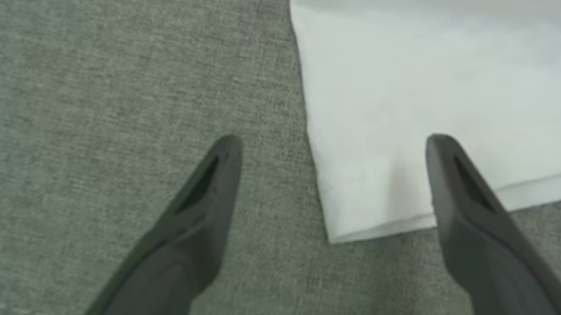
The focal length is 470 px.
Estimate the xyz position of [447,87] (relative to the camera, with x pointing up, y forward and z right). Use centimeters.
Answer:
(2.1, 13.0, 4.8)

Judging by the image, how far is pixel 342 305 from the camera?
0.111 metres

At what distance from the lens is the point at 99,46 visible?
0.130m

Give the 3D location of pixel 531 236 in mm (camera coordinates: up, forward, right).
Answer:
(-21, 115, 66)

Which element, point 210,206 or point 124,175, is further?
point 124,175

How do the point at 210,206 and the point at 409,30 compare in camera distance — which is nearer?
the point at 210,206

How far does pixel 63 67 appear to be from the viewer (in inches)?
5.04

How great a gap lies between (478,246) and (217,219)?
4.7 cm

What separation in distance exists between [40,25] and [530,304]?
13.7 cm

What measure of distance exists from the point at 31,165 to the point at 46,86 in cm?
2.2

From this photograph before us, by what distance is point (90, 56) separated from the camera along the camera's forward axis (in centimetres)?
12.9

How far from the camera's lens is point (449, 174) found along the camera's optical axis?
9.1cm

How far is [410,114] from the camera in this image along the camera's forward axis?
0.128 meters

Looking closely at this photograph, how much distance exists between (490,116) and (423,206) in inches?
1.37

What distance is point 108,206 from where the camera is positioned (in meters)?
0.117

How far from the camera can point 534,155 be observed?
122 millimetres

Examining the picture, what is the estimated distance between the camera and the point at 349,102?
0.128 m

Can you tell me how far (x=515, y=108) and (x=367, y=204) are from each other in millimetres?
54

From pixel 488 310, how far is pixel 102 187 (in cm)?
9.2

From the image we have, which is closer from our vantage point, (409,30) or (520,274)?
(520,274)

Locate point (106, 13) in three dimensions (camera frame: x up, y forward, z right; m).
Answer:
(0.041, 0.134, -0.049)
